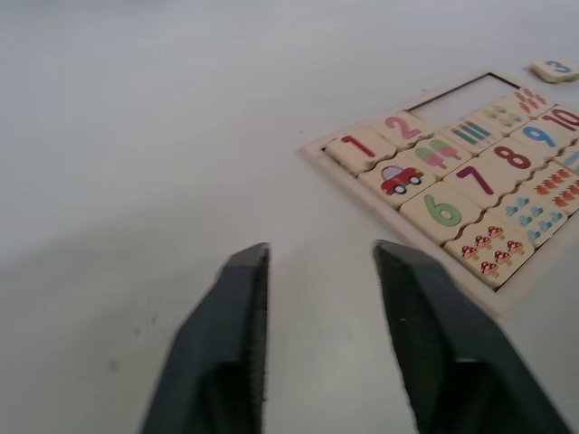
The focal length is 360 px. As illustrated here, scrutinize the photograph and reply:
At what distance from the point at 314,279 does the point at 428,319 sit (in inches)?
3.24

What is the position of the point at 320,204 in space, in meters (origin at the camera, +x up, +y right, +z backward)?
(0.006, 0.015, -0.175)

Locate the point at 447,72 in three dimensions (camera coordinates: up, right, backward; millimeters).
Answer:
(113, 124, -277)

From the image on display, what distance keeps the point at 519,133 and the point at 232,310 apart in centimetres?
23.5

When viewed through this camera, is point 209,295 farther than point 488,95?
No

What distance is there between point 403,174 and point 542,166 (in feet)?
0.295

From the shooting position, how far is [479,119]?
232mm

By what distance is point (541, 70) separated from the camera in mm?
290

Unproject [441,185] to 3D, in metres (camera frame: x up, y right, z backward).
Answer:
(0.016, 0.080, -0.186)

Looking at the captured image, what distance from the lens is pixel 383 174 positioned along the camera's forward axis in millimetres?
188

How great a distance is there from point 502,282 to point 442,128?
0.110 metres

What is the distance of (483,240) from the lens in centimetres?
16.4

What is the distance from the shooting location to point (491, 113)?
238 mm

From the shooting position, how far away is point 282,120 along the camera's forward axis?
0.216 m

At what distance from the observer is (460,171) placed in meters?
0.195

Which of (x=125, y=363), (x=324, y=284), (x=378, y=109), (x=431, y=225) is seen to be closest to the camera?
(x=125, y=363)

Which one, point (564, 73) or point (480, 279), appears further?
point (564, 73)

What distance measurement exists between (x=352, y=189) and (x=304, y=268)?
55 millimetres

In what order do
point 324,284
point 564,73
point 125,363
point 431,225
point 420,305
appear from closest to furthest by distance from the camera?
point 420,305, point 125,363, point 324,284, point 431,225, point 564,73

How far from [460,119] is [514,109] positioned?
0.153ft

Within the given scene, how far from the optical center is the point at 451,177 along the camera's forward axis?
0.627 ft

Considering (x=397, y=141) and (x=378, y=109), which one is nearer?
(x=397, y=141)

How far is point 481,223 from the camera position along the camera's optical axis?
0.171 meters
